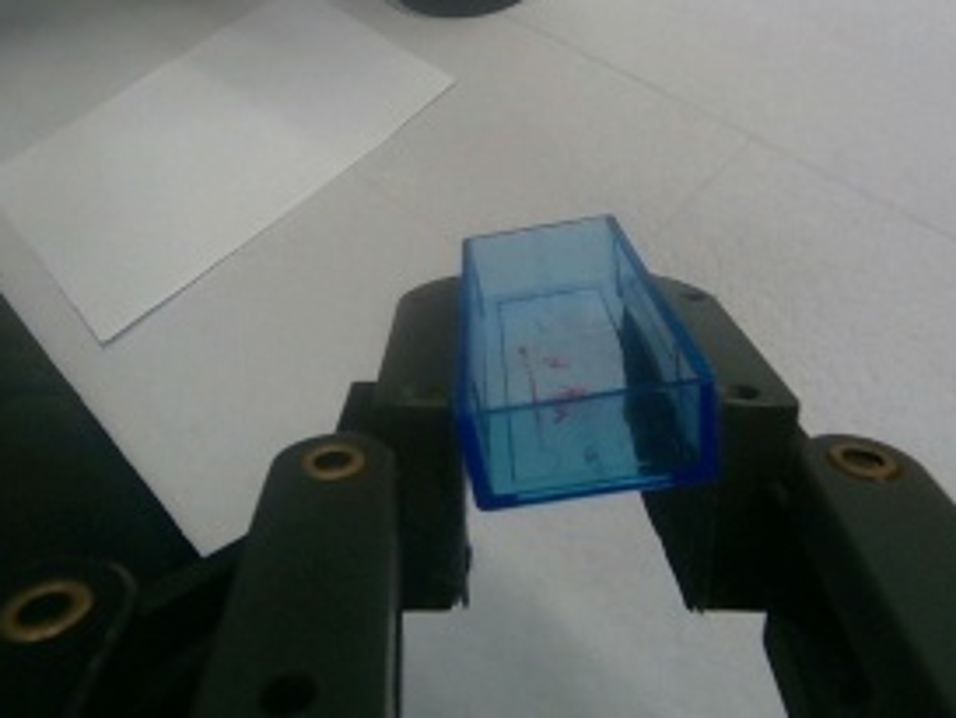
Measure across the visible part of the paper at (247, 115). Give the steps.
Actual size ≈ 14.4 cm
Opposite edges: (42, 261), (368, 30)
Size in the image = √((368 - 42)² + (261 - 30)²) = 400 px
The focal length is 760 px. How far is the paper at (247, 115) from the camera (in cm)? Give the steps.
Distance = focal length × actual size / size in the image = 760 × 14.4 / 400 = 27.4 cm
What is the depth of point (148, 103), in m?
0.289
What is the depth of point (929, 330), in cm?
19.7
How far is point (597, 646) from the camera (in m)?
0.165
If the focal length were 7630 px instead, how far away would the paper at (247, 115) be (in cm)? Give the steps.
Distance = focal length × actual size / size in the image = 7630 × 14.4 / 400 = 274.7 cm
